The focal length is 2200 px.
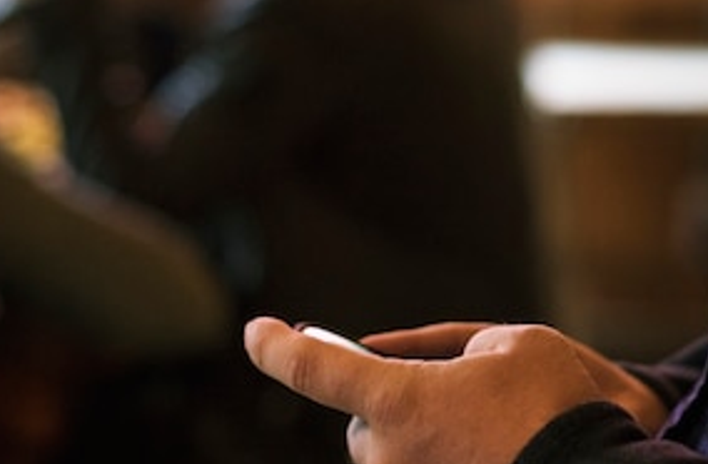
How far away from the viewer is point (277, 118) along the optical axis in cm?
281

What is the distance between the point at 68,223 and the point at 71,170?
0.64m

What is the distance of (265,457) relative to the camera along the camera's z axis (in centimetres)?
276

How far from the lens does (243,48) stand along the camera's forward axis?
2866 mm

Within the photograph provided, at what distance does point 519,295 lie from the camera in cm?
286

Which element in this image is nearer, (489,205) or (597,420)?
(597,420)

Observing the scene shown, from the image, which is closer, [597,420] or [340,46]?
[597,420]

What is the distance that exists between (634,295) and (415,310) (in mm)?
3277

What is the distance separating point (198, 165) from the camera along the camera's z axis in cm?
288

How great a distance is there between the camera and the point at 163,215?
2928 mm

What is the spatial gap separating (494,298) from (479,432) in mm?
1877

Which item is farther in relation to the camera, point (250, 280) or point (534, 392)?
point (250, 280)

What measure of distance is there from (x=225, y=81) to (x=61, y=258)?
531 millimetres

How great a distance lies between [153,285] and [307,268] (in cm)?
31

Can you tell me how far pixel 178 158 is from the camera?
9.51 ft

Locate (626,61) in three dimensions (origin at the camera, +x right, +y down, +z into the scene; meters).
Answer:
(0.73, -0.45, 5.84)

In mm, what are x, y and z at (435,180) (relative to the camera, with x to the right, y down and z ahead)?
(104, -66, 2820)

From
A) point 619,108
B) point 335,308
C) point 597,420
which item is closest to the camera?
point 597,420

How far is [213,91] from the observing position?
9.46 feet

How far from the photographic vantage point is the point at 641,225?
5.92 meters

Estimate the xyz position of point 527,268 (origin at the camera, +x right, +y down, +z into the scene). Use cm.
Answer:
(23, 5, 290)

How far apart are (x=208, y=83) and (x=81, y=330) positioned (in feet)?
1.65

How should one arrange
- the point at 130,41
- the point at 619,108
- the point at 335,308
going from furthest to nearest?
the point at 619,108 > the point at 130,41 > the point at 335,308
